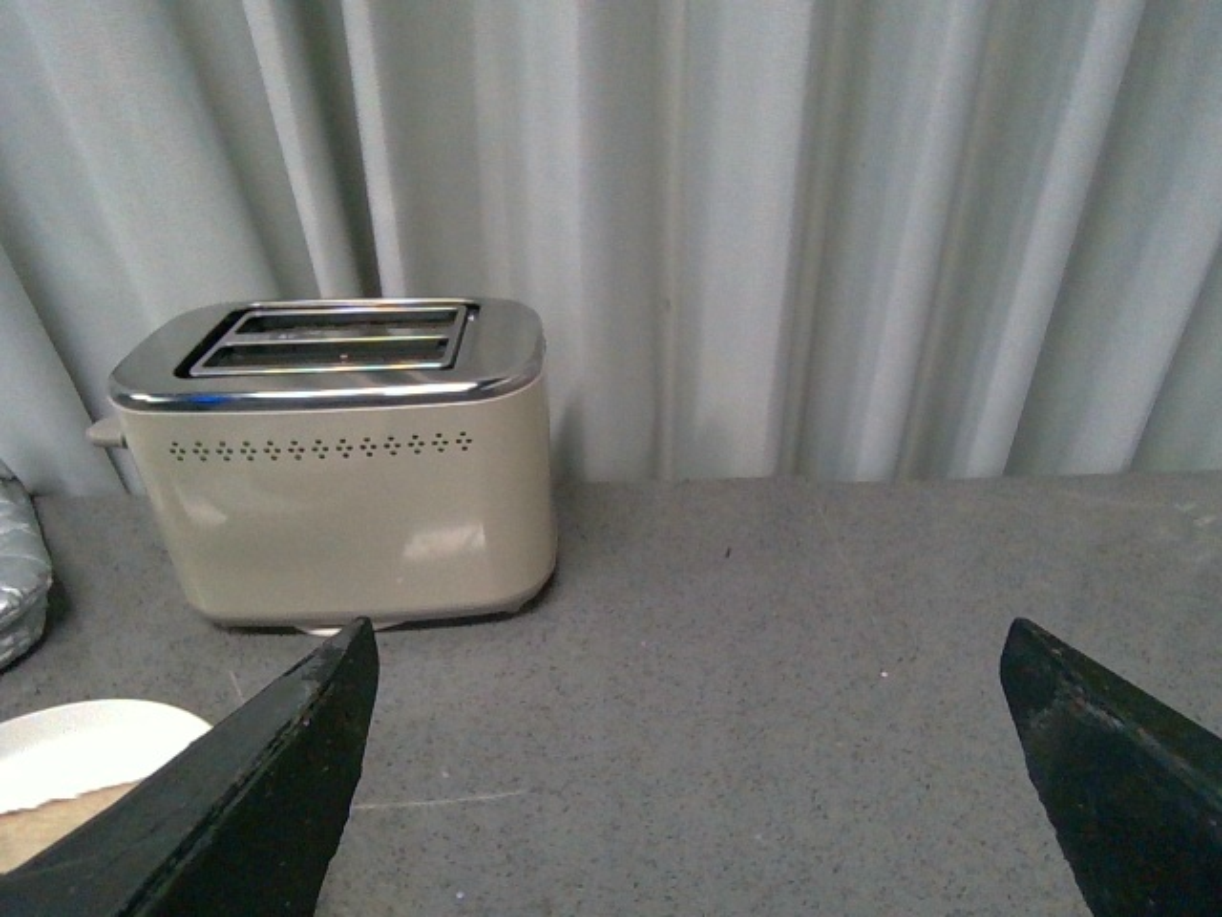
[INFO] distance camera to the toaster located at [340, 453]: 43.1 cm
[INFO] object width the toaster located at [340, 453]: 24.0 cm
